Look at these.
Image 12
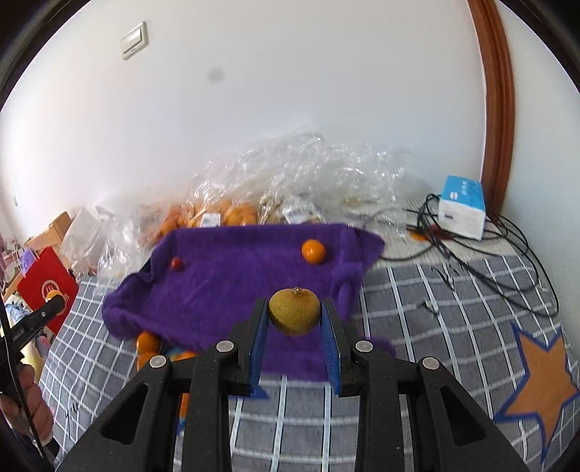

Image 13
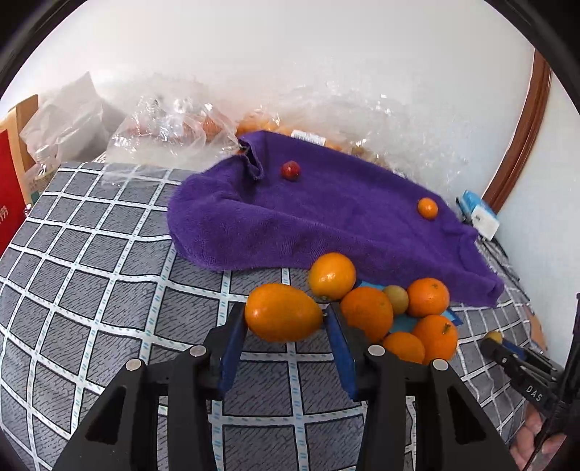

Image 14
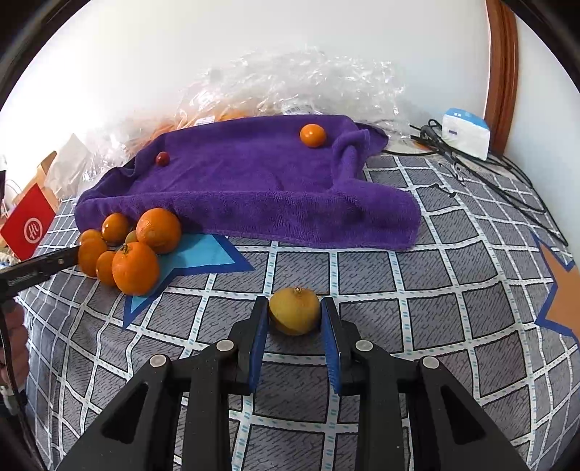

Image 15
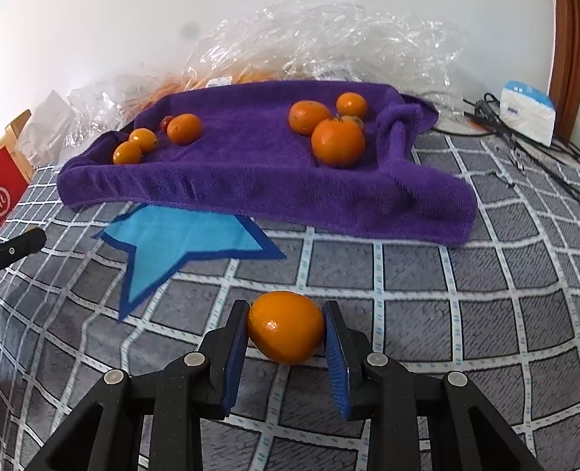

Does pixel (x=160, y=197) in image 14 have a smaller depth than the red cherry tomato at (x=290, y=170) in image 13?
yes
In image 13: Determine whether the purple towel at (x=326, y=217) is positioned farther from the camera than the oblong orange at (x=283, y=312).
yes
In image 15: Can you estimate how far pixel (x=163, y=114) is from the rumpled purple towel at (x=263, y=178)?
28.0 centimetres
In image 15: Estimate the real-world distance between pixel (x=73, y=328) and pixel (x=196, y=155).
19.5 centimetres
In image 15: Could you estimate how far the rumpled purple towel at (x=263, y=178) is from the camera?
16.4 centimetres
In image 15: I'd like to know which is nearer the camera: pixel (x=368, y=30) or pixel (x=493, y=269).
pixel (x=493, y=269)
